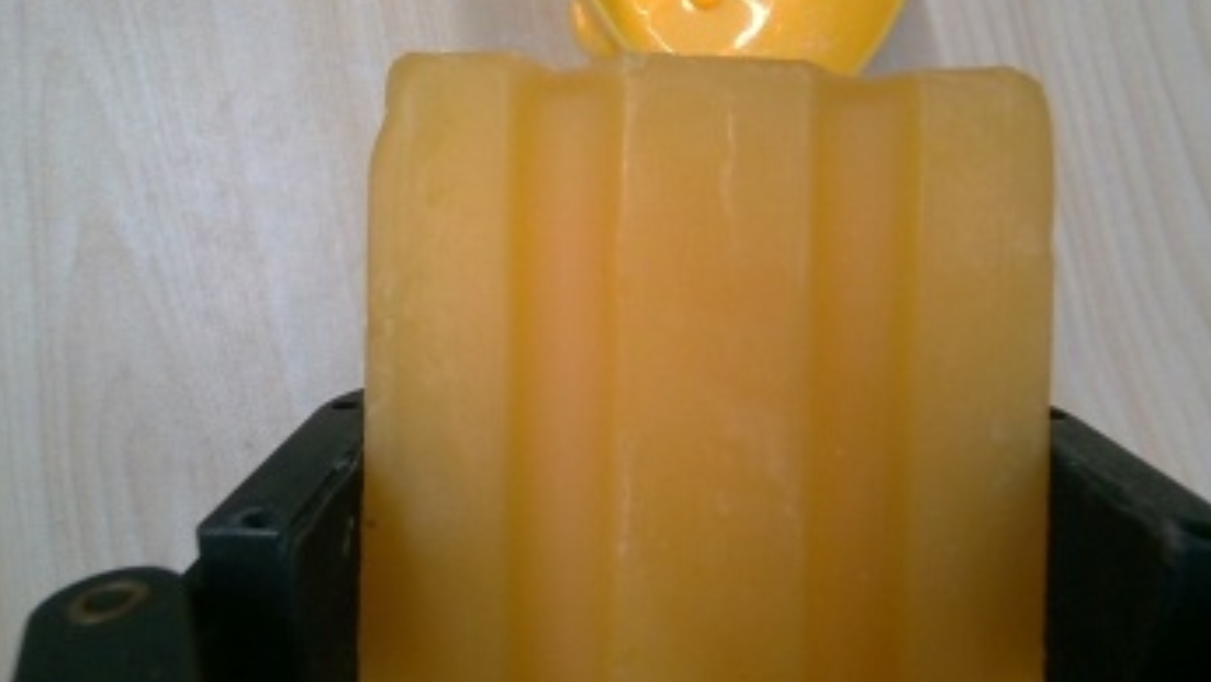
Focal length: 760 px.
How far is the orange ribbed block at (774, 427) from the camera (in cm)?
7.5
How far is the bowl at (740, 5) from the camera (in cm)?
18.6
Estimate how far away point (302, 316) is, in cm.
18.6
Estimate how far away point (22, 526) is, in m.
0.177
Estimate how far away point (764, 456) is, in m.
0.072
